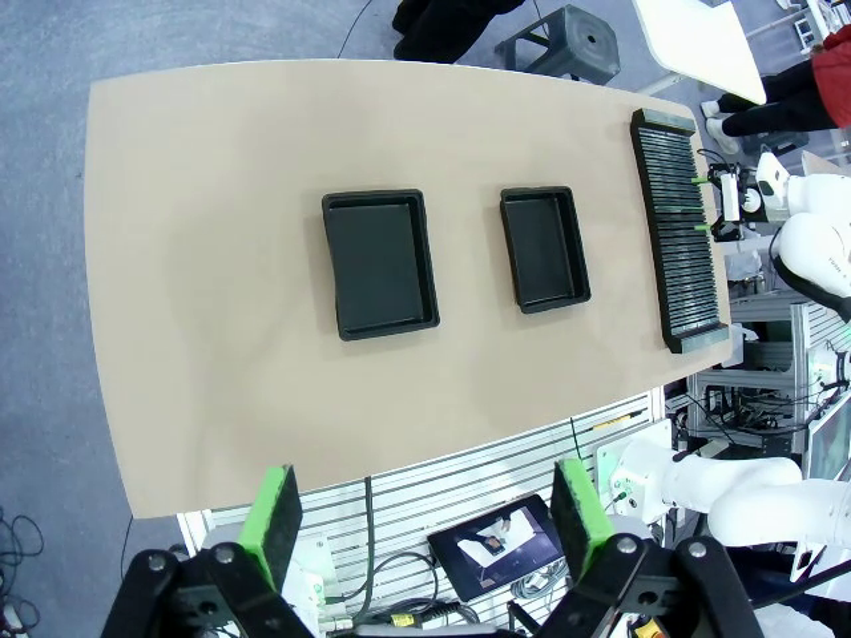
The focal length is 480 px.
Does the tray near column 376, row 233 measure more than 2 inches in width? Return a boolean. true
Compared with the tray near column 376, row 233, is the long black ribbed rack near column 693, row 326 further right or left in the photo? right
